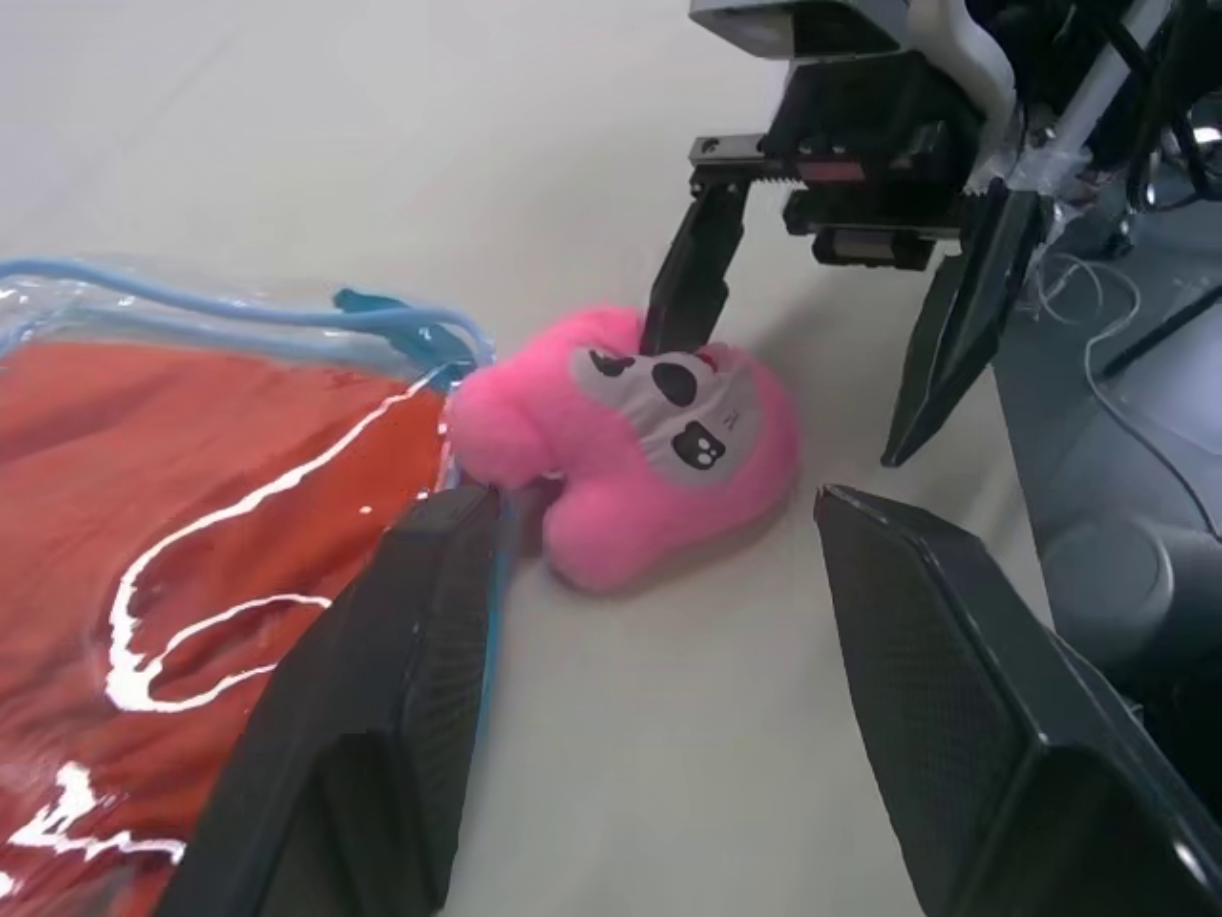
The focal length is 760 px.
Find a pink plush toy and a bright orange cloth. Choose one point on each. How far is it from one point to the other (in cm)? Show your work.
Pink plush toy: at (673, 447), depth ~ 22.9 cm
Bright orange cloth: at (184, 488), depth ~ 23.1 cm
Offset in the image plane ~ 15.1 cm
Depth offset = 23.1 - 22.9 = 0.2 cm
Total distance = sqrt(offset in the image plane**2 + depth offset**2) = sqrt(15.1**2 + 0.2**2) = 15.1 cm
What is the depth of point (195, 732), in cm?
18.7
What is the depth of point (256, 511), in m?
0.22
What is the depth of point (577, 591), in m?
0.23
